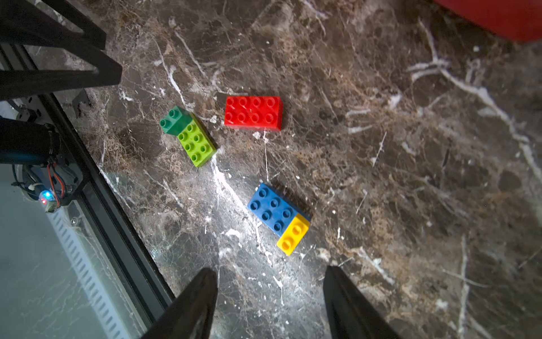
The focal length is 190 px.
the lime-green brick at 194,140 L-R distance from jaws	9.7 centimetres left
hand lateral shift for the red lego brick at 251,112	2.3 centimetres left
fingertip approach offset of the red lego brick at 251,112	15.4 centimetres
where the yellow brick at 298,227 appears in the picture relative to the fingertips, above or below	above
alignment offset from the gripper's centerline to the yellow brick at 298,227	2.4 centimetres right, 3.5 centimetres down
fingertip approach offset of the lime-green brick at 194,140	16.4 centimetres
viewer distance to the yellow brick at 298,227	17.4 centimetres
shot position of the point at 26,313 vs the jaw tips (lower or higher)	lower
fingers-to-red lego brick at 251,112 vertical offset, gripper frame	4.6 centimetres up
